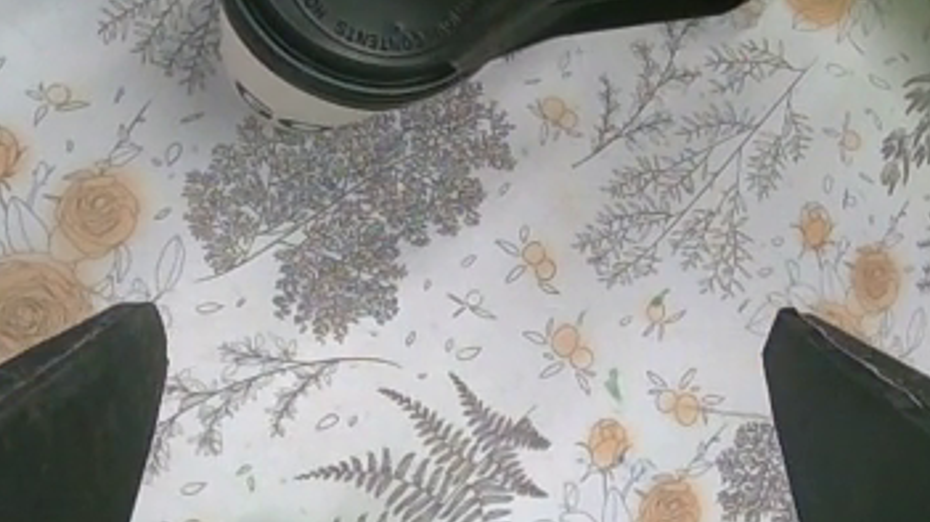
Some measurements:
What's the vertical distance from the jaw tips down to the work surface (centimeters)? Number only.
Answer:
23.9
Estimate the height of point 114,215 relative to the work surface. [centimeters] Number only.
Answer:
0.0
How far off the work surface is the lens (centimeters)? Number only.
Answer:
38.1
